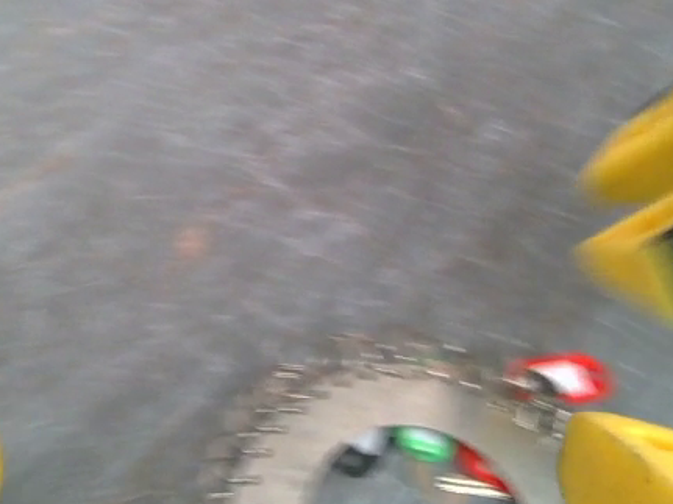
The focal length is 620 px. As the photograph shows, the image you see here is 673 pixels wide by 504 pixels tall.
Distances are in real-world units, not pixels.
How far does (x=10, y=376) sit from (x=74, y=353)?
0.028m

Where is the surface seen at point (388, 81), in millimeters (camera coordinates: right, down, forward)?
(35, -116, 417)

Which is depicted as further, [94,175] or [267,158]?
[267,158]

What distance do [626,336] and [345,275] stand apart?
0.138 metres

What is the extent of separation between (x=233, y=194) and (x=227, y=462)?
14.6 centimetres

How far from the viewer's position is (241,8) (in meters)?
0.453

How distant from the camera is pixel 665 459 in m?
0.080

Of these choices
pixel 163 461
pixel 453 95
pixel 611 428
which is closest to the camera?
pixel 611 428

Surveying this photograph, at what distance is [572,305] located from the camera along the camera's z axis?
12.64 inches

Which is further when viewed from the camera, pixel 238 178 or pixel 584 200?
pixel 584 200

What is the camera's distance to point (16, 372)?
0.257m

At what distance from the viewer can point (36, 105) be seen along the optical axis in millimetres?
360

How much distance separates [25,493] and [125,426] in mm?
44

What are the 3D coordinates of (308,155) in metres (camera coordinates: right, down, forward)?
(-0.017, -0.058, 0.362)

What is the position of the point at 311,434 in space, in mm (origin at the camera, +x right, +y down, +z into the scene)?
(-11, 76, 261)

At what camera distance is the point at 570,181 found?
1.238 feet

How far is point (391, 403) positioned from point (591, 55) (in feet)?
1.081

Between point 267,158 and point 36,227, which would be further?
point 267,158

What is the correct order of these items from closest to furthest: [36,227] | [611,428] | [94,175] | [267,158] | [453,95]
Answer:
[611,428] → [36,227] → [94,175] → [267,158] → [453,95]

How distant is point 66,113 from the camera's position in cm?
35.9

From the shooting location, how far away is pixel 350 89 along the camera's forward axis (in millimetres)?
406

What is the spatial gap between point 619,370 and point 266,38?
0.305m

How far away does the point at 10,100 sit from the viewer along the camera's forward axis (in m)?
0.360
